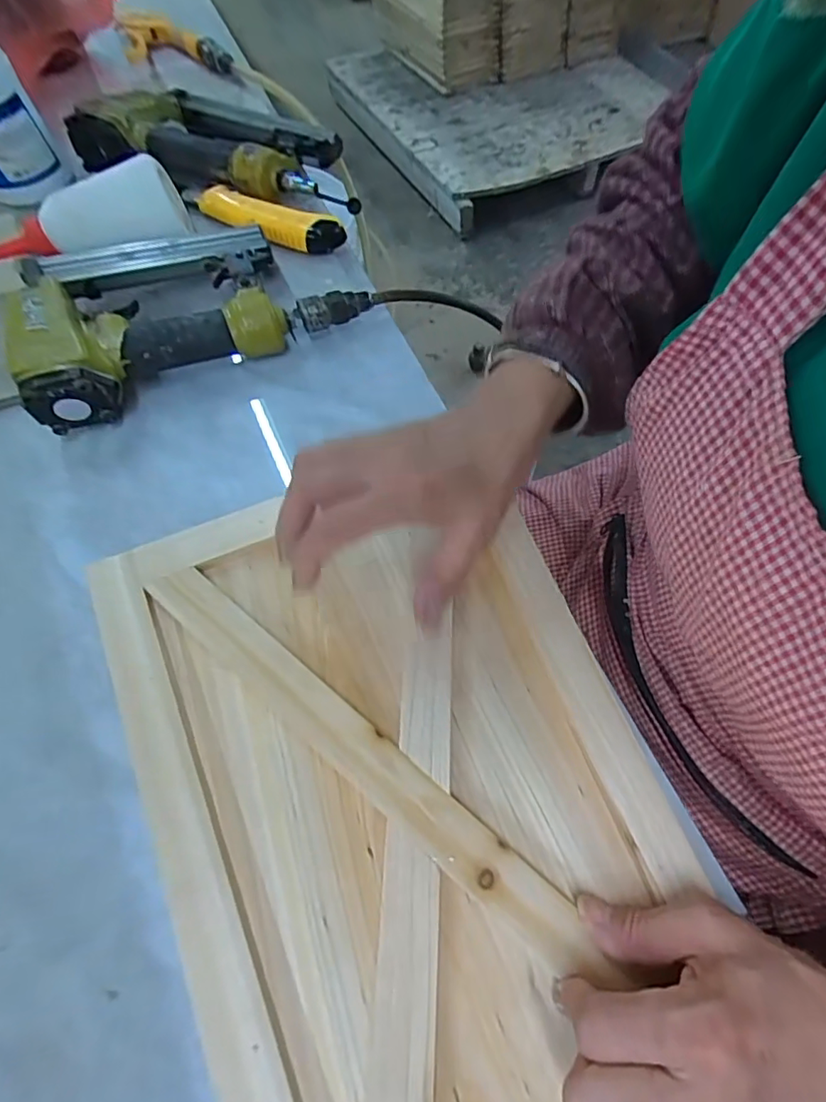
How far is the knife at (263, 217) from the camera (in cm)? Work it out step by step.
Edges: (196, 200), (345, 242)
Actual size across the view ≈ 13.8 cm
Size in the image = √((345 - 196)² + (242 - 200)²) = 155 px
Focal length ≈ 520 px
Depth = focal length × actual size / size in the image = 520 × 13.8 / 155 = 46.3 cm
